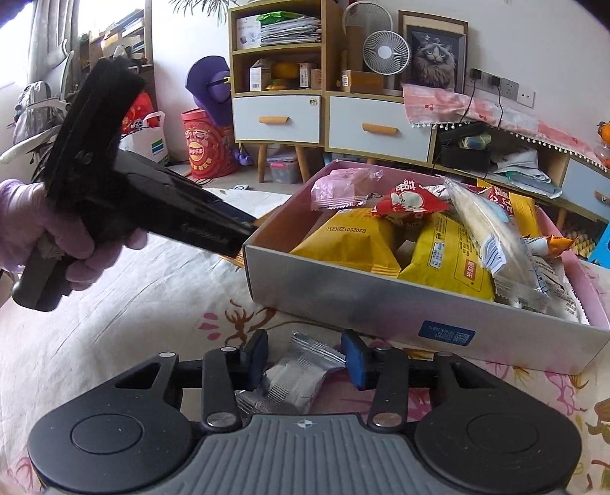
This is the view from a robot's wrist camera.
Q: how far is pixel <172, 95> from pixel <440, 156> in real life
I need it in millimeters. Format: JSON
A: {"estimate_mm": 1465}
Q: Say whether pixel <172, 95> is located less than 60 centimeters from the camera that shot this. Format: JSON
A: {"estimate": false}
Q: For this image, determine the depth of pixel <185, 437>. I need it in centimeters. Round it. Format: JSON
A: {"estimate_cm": 5}
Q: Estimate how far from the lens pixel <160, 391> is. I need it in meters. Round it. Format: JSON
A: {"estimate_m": 0.06}
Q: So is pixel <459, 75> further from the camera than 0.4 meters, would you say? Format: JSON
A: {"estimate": true}
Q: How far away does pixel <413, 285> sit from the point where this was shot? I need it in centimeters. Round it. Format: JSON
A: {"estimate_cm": 13}
